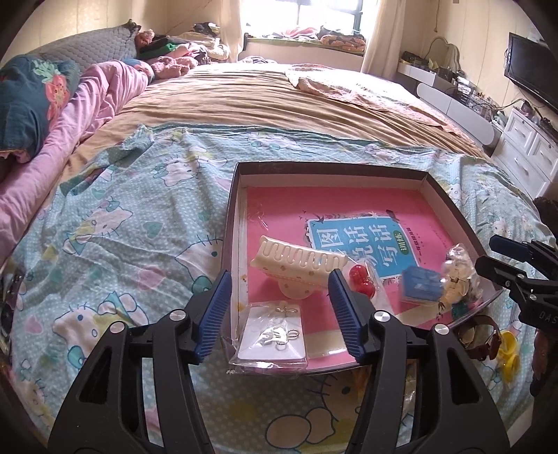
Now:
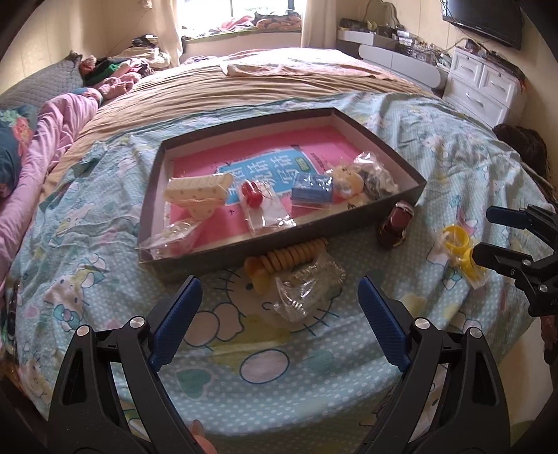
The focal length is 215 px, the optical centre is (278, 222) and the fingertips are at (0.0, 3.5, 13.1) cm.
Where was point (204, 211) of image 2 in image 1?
[300, 290]
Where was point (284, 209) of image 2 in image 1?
[390, 304]
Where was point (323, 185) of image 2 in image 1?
[437, 286]
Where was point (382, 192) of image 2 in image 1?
[472, 297]
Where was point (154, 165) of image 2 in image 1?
[230, 197]
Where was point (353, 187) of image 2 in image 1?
[459, 292]
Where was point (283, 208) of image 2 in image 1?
[389, 303]
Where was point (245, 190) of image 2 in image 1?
[358, 278]
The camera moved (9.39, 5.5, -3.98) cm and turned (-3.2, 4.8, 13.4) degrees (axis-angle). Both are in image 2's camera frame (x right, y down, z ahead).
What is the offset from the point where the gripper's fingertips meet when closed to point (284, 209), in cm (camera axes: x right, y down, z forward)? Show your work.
In image 1: (390, 304)
Lens distortion: too large to triangulate
Depth by eye ≈ 21.5 cm
Right of the camera = (x - centre x) * depth / focal length = (284 - 278) * 21.5 / 215 = 0.6 cm
Down from the camera = (y - centre y) * depth / focal length = (209 - 222) * 21.5 / 215 = -1.3 cm
From the fingertips = (right, down, depth) - fingertips = (0.6, -1.3, 21.5) - (0.0, 3.5, 13.1) = (0.6, -4.8, 8.4) cm
If I closed now, would that point be between the fingertips? no
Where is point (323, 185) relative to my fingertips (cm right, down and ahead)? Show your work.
In image 1: (437, 286)
Lens distortion: too large to triangulate
Depth by eye ≈ 21.2 cm
Right of the camera ≈ 4.6 cm
Down from the camera ≈ -3.8 cm
From the fingertips = (right, down, depth) - fingertips = (4.6, -3.8, 21.2) - (0.0, 3.5, 13.1) = (4.6, -7.3, 8.1) cm
If I closed now, would that point be between the fingertips? no
